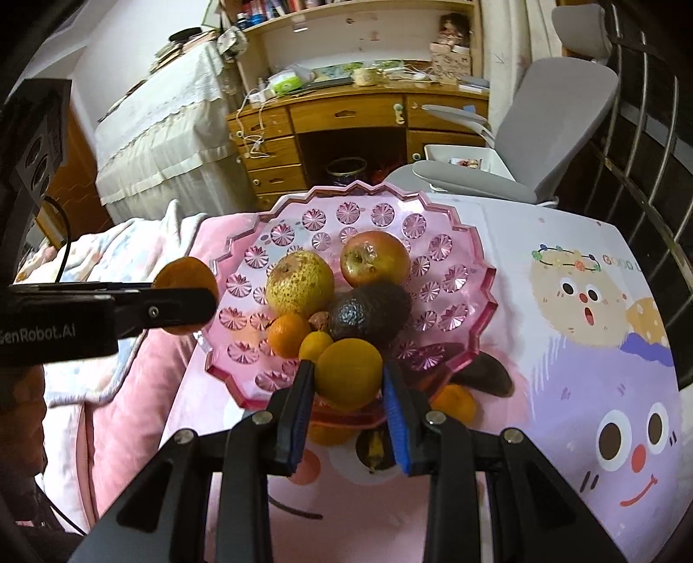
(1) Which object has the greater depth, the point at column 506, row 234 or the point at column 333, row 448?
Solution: point at column 506, row 234
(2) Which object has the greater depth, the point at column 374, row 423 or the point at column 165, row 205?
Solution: point at column 165, row 205
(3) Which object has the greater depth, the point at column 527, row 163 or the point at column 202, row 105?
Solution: point at column 202, row 105
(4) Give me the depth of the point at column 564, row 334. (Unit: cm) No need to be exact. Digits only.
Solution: 22
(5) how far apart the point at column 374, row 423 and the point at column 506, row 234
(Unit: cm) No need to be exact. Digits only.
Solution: 32
